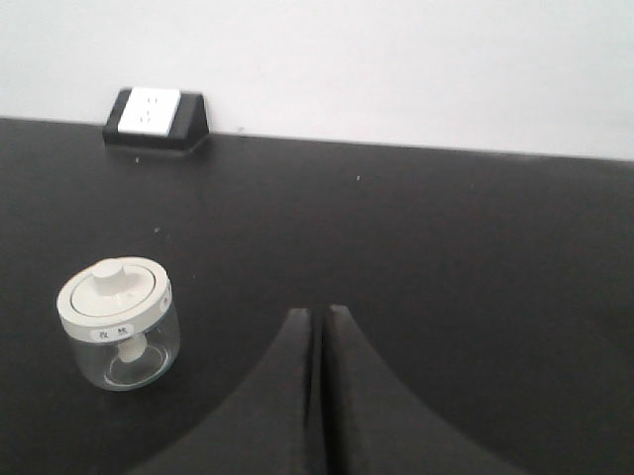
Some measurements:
Prompt: Which is nearer to us in this shot, point (318, 273) or point (282, 390)? Answer in a sentence.
Response: It's point (282, 390).

Prompt: In this picture, how far from the camera is point (400, 386)? Give it in inches. Answer in a sentence.
Response: It's about 3.3 inches away.

Prompt: Seen from the camera, which is farther off, point (596, 203) or point (49, 89)? Answer in a sentence.
Response: Point (49, 89), it's more distant.

Prompt: I need to know if point (542, 409) is closer than 30 inches to the camera.
Response: yes

Prompt: Along the viewing direction, how far away is point (358, 245)? Give it in inches. Answer in a sentence.
Response: It's roughly 22.2 inches from the lens.

